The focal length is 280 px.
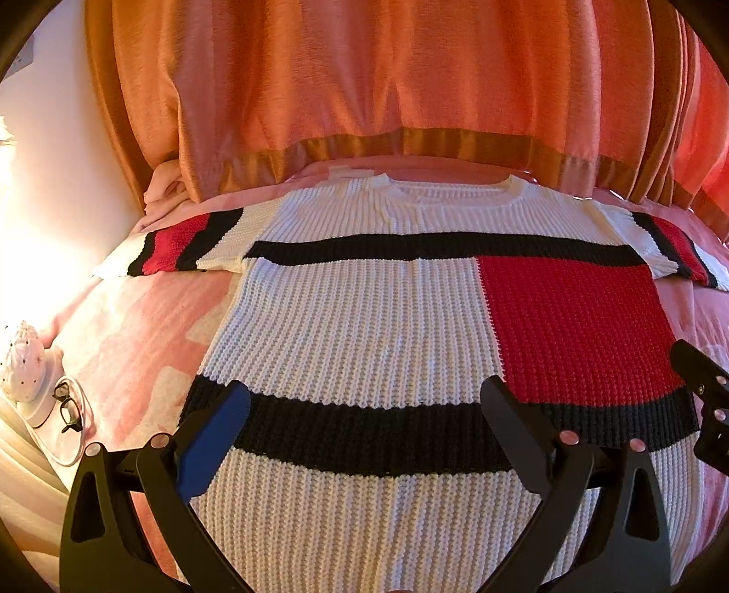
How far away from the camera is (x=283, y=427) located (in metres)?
0.160

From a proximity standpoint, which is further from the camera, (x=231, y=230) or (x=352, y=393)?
(x=231, y=230)

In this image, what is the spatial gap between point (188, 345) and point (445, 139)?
471 mm

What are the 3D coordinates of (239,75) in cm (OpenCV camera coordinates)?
(-19.4, -34.6, 30.9)

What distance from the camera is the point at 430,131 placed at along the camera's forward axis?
40.5 centimetres

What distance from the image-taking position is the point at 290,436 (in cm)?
15.5

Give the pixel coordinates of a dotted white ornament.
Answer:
(24, 357)

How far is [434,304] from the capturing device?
222 millimetres

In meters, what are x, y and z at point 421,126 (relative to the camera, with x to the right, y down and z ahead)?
(0.094, -0.279, 0.399)

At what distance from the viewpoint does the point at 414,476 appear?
133 millimetres

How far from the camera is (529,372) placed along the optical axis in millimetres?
167

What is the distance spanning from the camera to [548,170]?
0.352 meters

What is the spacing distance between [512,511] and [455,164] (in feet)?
1.566

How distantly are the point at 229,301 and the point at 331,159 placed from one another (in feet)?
1.079

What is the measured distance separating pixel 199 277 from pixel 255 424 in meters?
0.215

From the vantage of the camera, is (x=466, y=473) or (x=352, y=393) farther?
(x=352, y=393)

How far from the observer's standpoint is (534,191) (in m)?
0.346

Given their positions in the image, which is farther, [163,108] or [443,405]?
[163,108]

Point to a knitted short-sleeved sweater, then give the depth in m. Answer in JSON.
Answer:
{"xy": [364, 329], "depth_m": 0.210}
